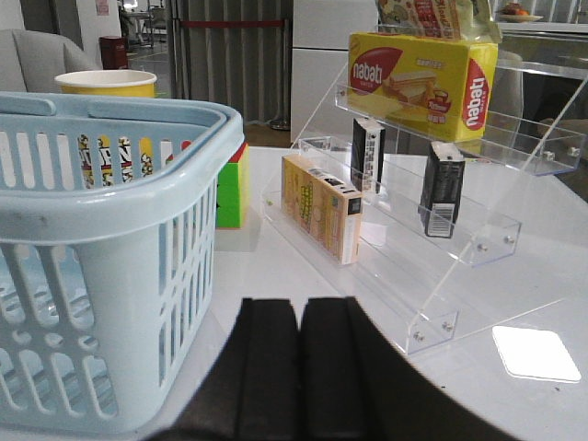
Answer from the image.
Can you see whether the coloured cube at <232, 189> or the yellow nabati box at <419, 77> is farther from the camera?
The coloured cube

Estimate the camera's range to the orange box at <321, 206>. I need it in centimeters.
51.4 cm

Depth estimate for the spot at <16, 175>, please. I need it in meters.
0.423 m

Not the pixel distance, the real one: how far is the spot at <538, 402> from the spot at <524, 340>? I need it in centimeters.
7.4 cm

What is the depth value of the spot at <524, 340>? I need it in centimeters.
40.9 cm

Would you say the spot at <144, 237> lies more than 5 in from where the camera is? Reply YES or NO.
YES

